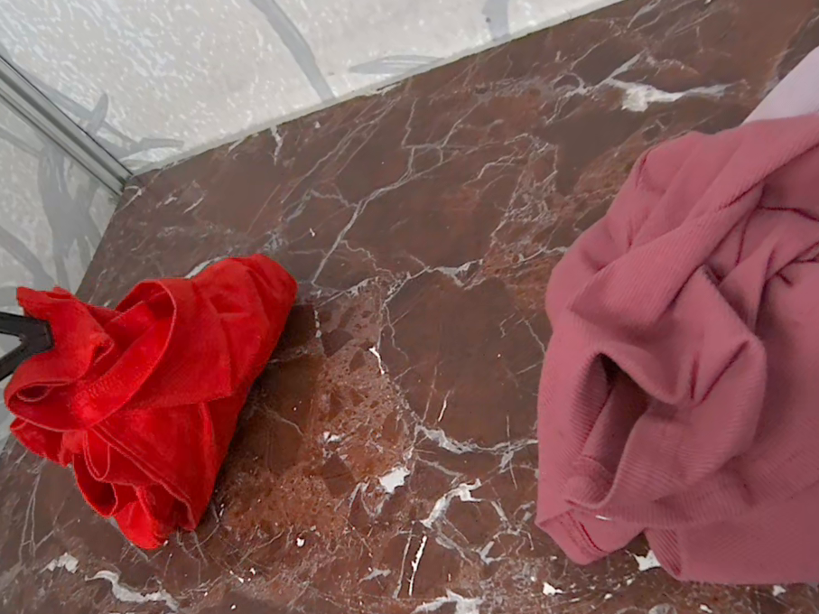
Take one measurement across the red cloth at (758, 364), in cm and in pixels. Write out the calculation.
Actual span ≈ 17.8 cm
Endpoints: (734, 129), (780, 580)
Span in pixels = √((780 − 734)² + (580 − 129)²) = 453 px
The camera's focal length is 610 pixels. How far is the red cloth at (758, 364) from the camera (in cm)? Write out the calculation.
Distance from the camera = focal length × actual span ÷ span in pixels = 610 × 17.8 ÷ 453 = 24.0 cm
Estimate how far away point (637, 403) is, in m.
0.262
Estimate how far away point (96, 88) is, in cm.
76.6
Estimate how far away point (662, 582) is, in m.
0.286
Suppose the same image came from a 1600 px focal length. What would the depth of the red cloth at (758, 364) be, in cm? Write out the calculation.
Distance from the camera = focal length × actual span ÷ span in pixels = 1600 × 17.8 ÷ 453 = 62.9 cm
